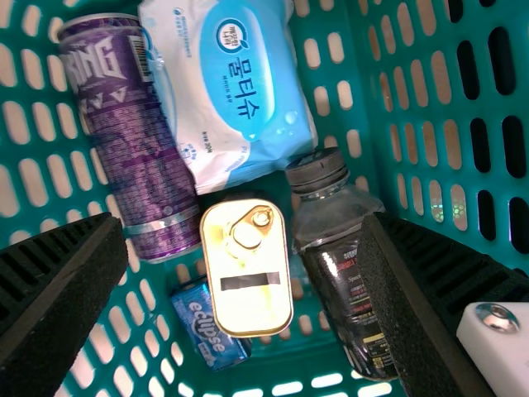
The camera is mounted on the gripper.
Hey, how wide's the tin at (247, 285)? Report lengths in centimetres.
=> About 5.7 cm
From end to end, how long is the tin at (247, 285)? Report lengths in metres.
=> About 0.101 m
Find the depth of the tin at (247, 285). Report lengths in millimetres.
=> About 228 mm
